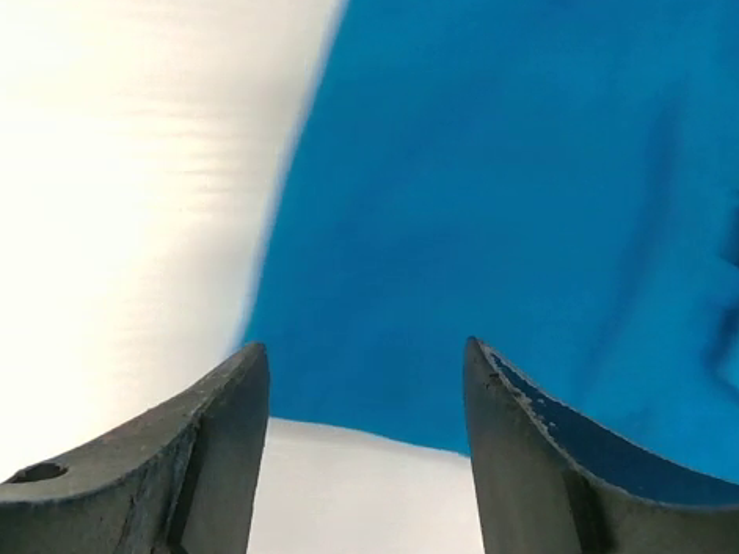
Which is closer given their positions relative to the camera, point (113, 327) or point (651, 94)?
point (113, 327)

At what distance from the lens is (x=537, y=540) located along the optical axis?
0.09 m

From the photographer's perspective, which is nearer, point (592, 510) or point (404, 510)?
point (592, 510)

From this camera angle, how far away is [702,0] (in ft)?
0.81

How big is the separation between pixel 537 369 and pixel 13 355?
178 millimetres

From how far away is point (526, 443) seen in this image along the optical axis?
91mm

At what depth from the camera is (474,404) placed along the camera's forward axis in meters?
0.13

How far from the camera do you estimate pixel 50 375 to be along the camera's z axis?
0.634 ft

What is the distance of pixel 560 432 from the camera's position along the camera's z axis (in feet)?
0.30

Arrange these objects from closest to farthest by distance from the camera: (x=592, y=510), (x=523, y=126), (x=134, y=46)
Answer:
1. (x=592, y=510)
2. (x=134, y=46)
3. (x=523, y=126)

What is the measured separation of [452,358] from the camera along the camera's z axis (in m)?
0.22

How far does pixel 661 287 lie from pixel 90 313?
0.21 m

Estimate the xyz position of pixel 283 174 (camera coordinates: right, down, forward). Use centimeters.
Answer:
(-2.9, -3.4, 20.8)

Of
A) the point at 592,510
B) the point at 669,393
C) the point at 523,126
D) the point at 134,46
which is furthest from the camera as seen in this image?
the point at 669,393

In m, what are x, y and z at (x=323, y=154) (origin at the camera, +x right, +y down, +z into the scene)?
(-0.015, -0.041, 0.208)

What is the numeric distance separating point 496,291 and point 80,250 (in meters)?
0.14

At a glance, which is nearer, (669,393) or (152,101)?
(152,101)

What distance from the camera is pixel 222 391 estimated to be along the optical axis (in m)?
0.11

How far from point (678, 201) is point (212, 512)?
22.0 centimetres

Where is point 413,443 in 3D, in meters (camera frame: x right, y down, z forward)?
(0.016, 0.061, 0.227)

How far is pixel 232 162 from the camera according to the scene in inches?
8.06

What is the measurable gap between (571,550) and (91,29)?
0.20 m
